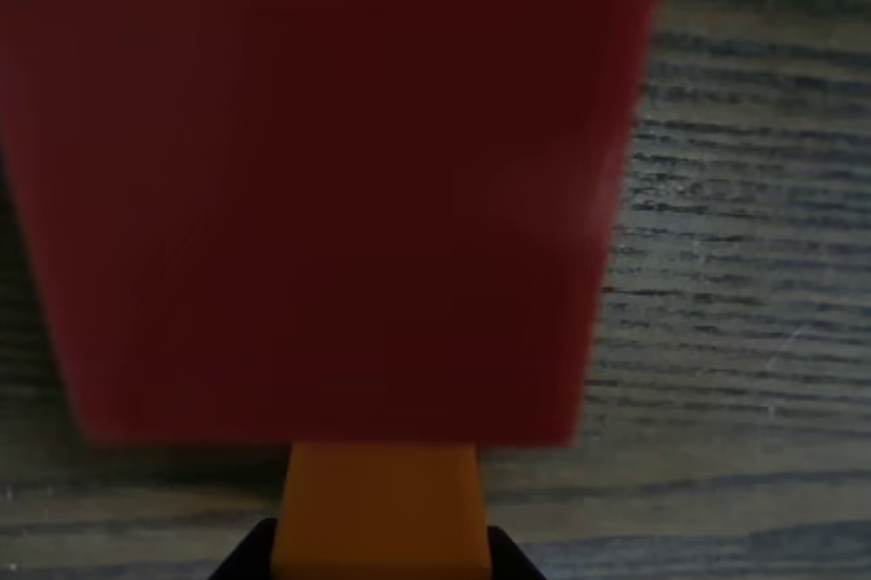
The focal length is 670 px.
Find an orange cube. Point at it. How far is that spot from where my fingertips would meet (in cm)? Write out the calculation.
Where the fingertips would meet: pixel (372, 565), depth ≈ 9.6 cm
Orange cube: pixel (382, 500), depth ≈ 8.4 cm
Forward = object depth - fingertip depth = 8.4 - 9.6 = -1.2 cm
Right of the fingertips ≈ 0.1 cm
Down from the fingertips ≈ -1.3 cm
Straight-line distance = √(forward² + right² + down²) = √((-1.2)² + 0.1² + (-1.3)²) = 1.8 cm
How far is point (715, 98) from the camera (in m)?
0.075
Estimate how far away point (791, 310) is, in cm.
8.8
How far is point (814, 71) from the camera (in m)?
0.073
